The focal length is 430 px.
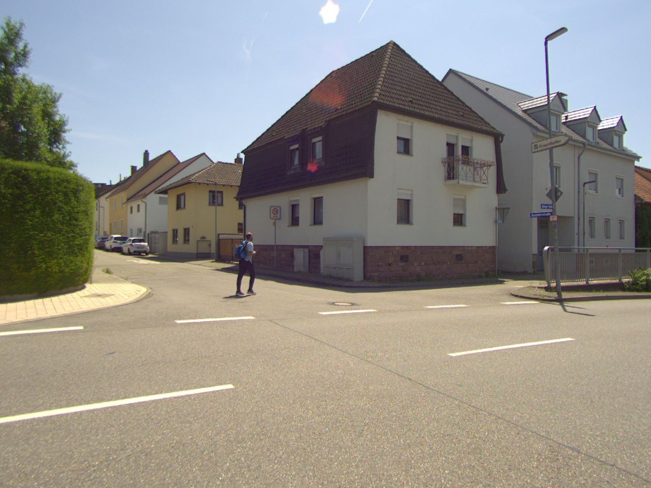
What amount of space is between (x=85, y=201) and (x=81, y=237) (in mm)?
1095

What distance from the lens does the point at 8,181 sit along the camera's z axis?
863 centimetres

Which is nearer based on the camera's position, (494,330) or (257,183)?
(494,330)

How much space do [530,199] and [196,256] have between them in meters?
21.9

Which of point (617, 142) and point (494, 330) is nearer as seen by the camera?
point (494, 330)

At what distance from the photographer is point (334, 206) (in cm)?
1885

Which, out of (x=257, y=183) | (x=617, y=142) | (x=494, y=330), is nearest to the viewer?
(x=494, y=330)

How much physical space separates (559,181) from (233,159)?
2536 centimetres

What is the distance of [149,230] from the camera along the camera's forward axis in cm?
4262

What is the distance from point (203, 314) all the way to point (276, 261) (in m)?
14.4

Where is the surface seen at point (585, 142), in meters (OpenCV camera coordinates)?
(16.18, -6.08, 28.06)

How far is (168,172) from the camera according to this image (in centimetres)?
4638

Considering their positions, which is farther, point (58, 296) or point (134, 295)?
point (134, 295)

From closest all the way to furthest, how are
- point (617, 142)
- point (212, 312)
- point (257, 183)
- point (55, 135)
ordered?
1. point (212, 312)
2. point (55, 135)
3. point (257, 183)
4. point (617, 142)

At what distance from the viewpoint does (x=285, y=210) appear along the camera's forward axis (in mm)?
21919

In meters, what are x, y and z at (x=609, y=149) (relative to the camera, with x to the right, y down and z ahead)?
(18.96, -6.10, 30.25)

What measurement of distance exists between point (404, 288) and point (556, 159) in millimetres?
17410

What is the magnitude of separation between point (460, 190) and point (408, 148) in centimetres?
380

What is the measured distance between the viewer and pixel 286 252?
21813 mm

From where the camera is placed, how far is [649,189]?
3785 centimetres

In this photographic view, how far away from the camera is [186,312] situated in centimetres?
834

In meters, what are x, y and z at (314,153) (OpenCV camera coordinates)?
(-0.55, -4.13, 20.48)

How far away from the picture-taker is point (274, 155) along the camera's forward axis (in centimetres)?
2297
